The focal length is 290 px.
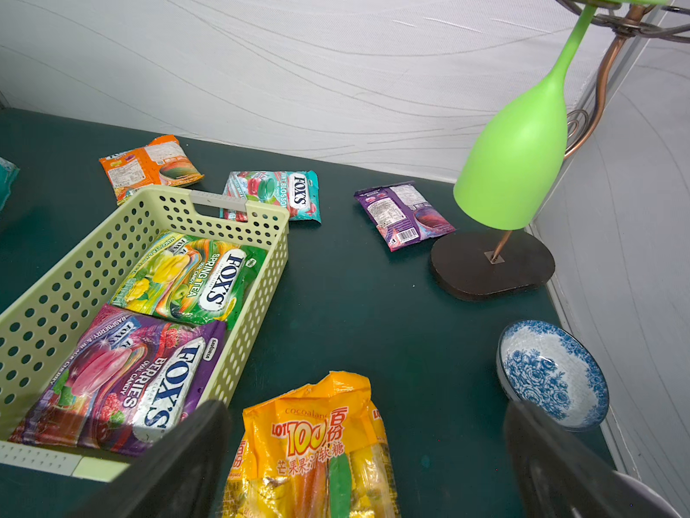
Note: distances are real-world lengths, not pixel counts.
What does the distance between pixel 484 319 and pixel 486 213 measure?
0.682 feet

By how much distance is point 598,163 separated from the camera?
48.1 centimetres

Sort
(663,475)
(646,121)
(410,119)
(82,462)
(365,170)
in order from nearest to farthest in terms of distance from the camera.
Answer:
1. (82,462)
2. (663,475)
3. (646,121)
4. (410,119)
5. (365,170)

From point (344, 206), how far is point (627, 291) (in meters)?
0.460

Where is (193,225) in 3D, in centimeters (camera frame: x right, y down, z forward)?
(-22.5, -4.8, 44.9)

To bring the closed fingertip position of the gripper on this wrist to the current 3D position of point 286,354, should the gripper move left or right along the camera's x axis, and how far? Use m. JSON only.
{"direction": "left", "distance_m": 0.078}

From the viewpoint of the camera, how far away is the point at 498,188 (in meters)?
0.259

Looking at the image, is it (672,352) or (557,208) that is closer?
(672,352)

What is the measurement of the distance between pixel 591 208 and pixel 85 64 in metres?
1.042

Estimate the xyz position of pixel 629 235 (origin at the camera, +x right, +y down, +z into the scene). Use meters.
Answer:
(0.418, -0.033, 0.400)

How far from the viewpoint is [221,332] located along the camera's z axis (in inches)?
13.92

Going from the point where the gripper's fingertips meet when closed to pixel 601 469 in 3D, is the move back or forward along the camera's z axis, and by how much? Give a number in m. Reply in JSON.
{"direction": "back", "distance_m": 0.040}

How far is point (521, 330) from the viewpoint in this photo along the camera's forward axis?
0.355m

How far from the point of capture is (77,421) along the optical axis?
0.288 meters

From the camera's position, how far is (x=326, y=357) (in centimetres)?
36.9

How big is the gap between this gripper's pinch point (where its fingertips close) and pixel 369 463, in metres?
0.199

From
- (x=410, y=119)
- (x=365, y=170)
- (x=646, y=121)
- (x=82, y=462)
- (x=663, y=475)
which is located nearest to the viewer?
(x=82, y=462)

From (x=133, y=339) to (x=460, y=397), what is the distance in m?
0.384

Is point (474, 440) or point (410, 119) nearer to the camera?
point (474, 440)

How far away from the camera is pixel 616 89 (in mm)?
460

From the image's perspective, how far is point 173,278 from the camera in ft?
1.311

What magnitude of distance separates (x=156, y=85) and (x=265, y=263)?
1.790 ft

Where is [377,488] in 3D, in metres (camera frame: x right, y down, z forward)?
(0.028, 0.179, 0.245)

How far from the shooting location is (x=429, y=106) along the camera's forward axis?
1.797ft

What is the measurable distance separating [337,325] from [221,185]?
36.1cm

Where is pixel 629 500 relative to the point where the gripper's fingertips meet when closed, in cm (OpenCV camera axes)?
(4.4, -0.9, -4.7)

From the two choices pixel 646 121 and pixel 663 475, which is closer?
pixel 663 475
